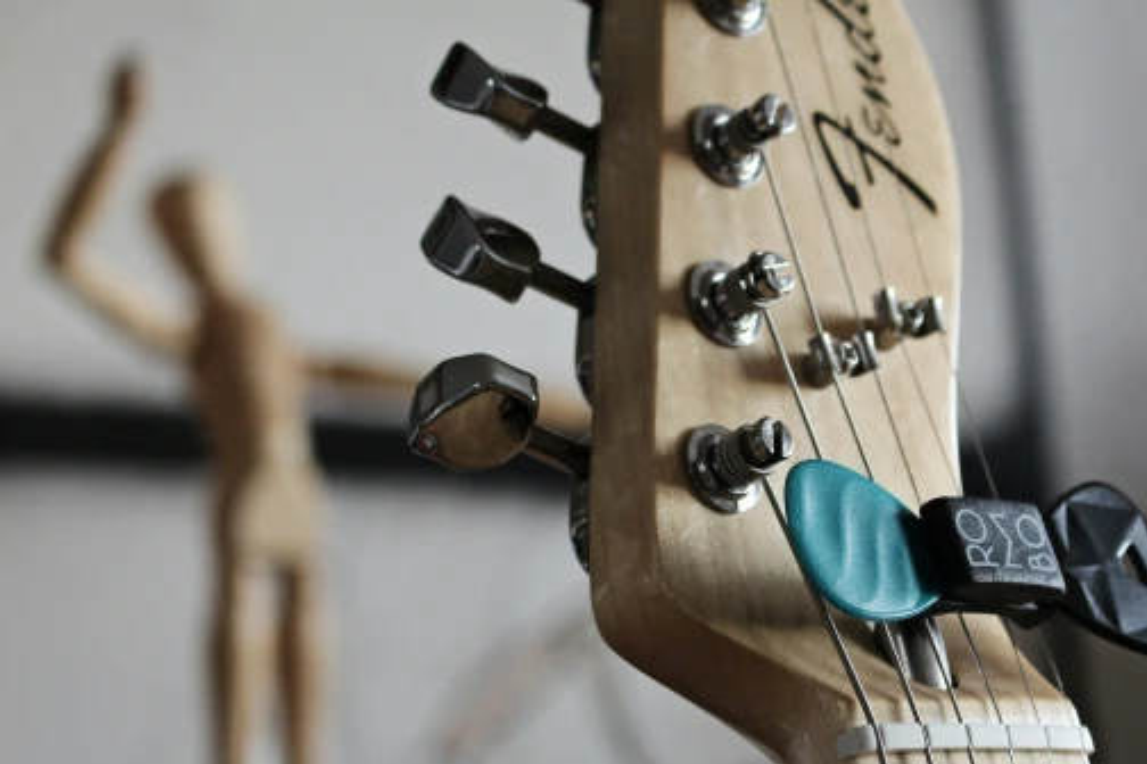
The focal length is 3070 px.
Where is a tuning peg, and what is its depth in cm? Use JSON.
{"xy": [485, 419], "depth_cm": 52.2}
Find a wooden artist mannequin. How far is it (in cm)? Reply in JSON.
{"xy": [246, 544], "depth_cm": 100.6}
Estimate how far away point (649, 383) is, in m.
0.542
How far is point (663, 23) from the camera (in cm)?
56.6
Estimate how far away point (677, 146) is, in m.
0.559
